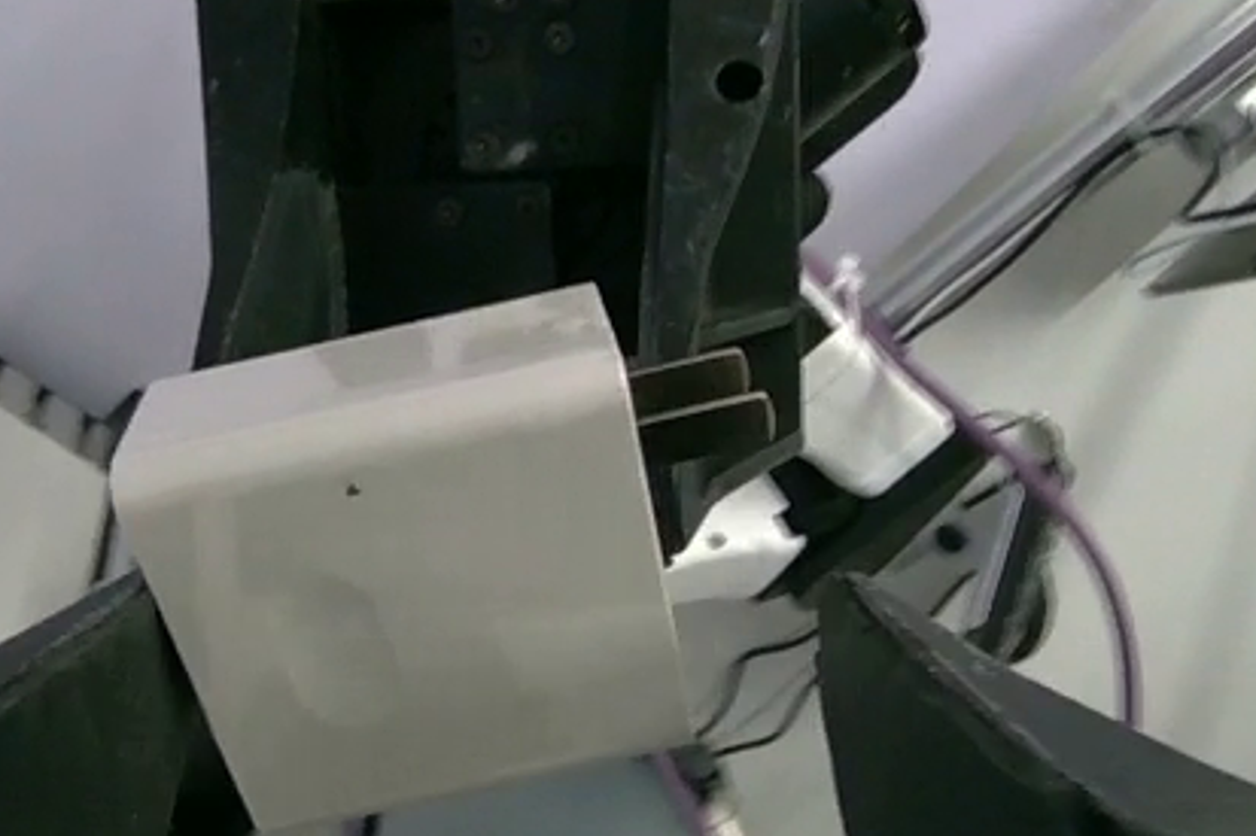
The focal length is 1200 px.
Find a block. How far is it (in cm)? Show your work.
Location: (415, 563)
Edge pixels: (166, 616), (653, 510)
Apparent size = √((653 − 166)² + (616 − 510)²) = 498 px
Actual size ≈ 5.5 cm
Depth = focal length × actual size / apparent size = 1200 × 5.5 / 498 = 13.3 cm
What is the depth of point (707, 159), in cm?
18.0
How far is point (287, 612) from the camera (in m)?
0.131
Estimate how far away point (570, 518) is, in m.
0.128
